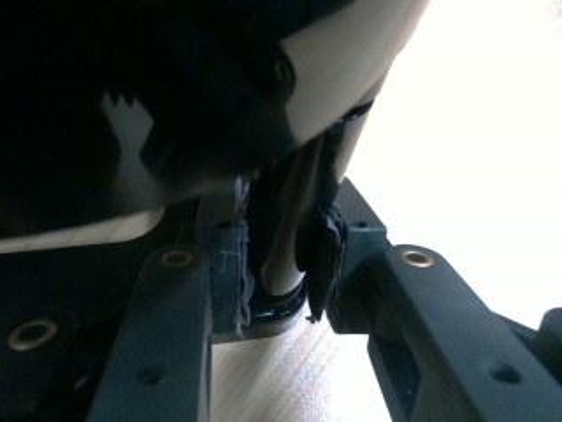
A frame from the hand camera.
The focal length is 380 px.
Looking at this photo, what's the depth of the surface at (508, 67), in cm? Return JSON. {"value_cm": 20.0}
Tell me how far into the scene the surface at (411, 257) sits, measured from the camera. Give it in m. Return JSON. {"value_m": 0.082}
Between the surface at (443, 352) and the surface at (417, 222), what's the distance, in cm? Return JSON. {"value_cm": 8.7}
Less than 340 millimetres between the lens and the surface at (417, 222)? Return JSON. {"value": true}
